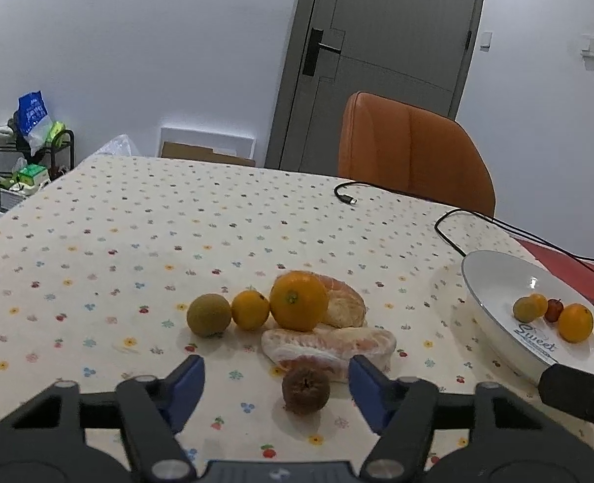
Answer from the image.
how far is the surface at (x=381, y=304) from the surface at (x=27, y=193) in real life
About 1.60 m
The surface at (x=298, y=41) is it farther from camera than the surface at (x=381, y=304)? Write 1 for yes and 0 for no.
1
Determine whether the surface at (x=323, y=75) is positioned at a distance of less than 3 m from the camera. Write 1 for yes and 0 for no.
1
For the log: distance between the surface at (x=13, y=199) and the surface at (x=298, y=41)?
About 1.47 m
Find the depth of the surface at (x=545, y=151).
About 1.07 m
How far does the camera sit from the surface at (x=27, y=193)?
About 1.27 m
Tell me the distance from the camera to the surface at (x=511, y=125).
About 1.27 m
